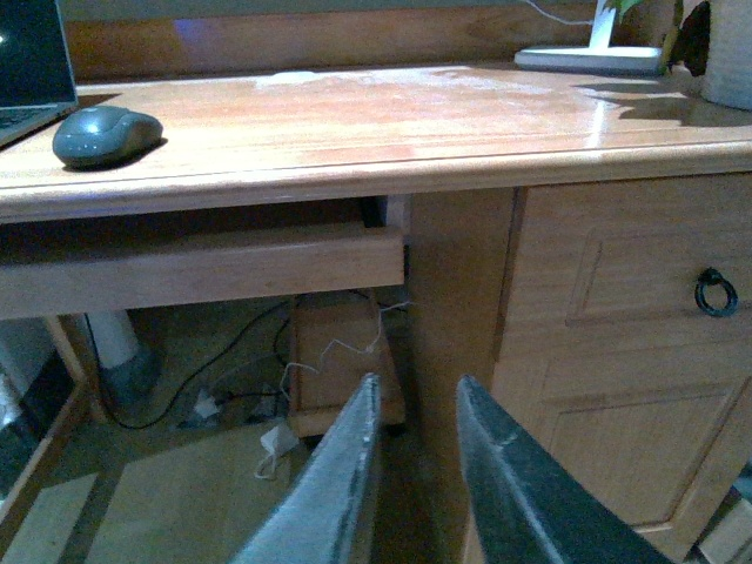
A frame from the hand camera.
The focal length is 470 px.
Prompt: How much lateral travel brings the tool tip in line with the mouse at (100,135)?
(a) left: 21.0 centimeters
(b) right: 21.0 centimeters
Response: (a) left: 21.0 centimeters

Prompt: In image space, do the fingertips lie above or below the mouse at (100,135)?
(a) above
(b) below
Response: (b) below

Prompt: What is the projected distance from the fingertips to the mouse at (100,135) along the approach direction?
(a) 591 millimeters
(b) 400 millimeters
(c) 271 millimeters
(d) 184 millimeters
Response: (c) 271 millimeters

